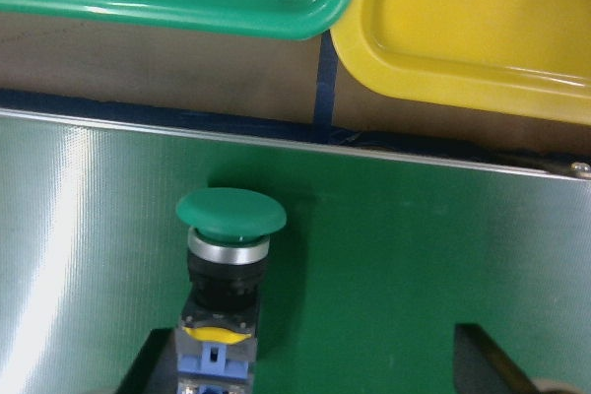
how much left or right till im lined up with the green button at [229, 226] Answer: 2.8 centimetres to the left
